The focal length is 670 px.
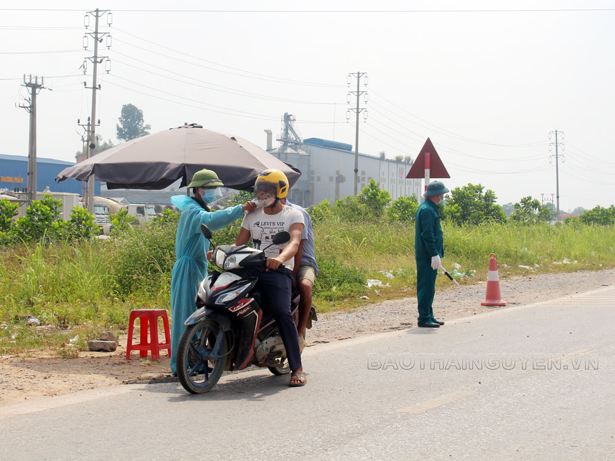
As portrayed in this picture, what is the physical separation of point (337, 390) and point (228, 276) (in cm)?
137

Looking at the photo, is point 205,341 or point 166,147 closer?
point 205,341

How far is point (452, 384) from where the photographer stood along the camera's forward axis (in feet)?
19.6

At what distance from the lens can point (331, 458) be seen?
404 centimetres

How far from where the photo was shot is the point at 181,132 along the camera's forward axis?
28.0ft

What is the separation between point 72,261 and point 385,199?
17.6 metres

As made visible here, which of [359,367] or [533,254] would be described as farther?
[533,254]

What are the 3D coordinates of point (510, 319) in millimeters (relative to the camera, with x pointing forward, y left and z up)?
(9944, -3011, -1326)

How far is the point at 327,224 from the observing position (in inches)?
781

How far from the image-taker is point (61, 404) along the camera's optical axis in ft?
17.9

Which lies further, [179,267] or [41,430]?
[179,267]

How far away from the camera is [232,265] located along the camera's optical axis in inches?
223

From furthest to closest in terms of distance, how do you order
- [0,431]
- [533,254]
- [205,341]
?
[533,254]
[205,341]
[0,431]

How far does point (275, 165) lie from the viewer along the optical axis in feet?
28.8

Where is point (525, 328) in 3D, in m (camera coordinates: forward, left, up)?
(9.14, -2.98, -1.33)

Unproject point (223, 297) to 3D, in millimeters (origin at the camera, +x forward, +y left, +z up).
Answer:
(5529, 691, -554)

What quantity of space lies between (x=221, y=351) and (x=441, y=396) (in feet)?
6.16

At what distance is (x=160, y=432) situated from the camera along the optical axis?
4.60 meters

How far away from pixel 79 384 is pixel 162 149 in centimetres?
313

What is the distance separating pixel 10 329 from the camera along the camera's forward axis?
8689mm

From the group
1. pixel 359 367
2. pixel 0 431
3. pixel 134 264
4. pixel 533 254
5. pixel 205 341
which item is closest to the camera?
pixel 0 431

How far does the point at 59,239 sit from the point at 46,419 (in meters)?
9.99

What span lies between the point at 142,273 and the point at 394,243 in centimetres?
961
